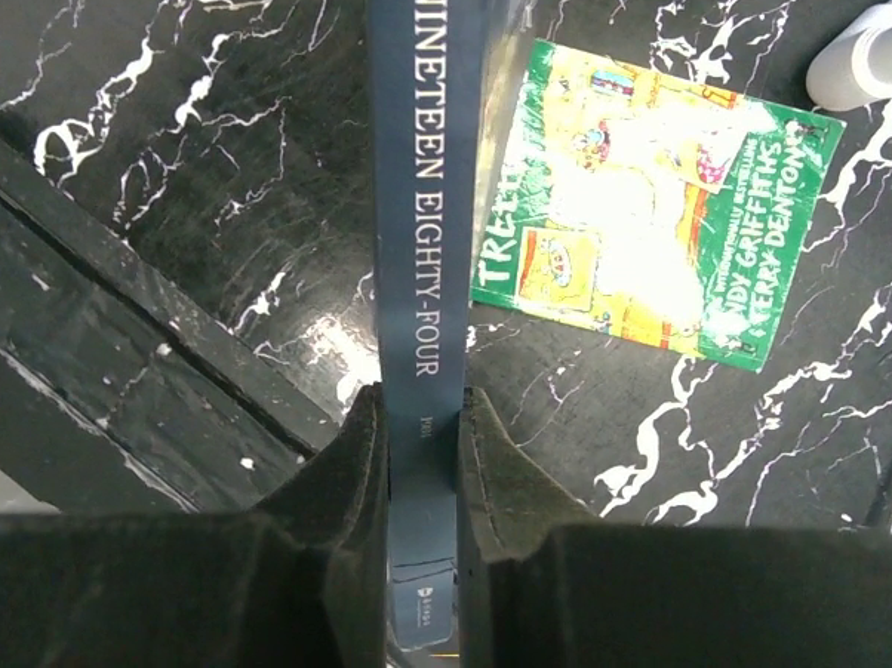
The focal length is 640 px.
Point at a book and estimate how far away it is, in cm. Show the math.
Pixel: (663, 172)
Edges: (502, 169), (800, 248)
Span in the image = √((800 - 502)² + (248 - 169)²) = 308 px
Real span ≈ 15.6 cm
Depth = focal length · real span / span in the image = 640 · 15.6 / 308 = 32.4 cm
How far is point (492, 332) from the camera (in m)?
0.351
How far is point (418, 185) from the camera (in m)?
0.090
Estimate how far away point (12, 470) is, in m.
0.359
